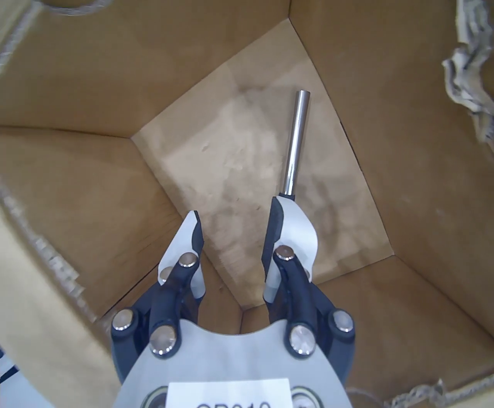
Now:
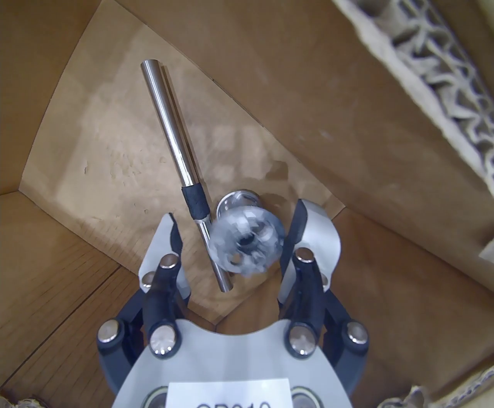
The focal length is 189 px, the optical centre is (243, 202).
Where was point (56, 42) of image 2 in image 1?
[239, 42]
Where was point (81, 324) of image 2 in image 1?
hidden
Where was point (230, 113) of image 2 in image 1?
[342, 152]
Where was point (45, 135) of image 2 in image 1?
[181, 106]
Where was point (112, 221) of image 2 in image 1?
[204, 195]
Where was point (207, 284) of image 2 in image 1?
[256, 275]
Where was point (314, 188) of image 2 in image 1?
[379, 232]
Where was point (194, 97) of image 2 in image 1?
[320, 129]
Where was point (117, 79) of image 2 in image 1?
[266, 90]
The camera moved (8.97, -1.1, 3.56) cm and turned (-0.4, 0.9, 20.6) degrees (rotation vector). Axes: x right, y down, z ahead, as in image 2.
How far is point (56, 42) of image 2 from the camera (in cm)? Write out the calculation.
Same point in image 1: (239, 42)
Lens distortion: too large to triangulate
Depth ≈ 12.9 cm
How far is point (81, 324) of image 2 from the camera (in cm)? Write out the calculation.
Same point in image 1: hidden, so can't triangulate
Depth ≈ 15.4 cm
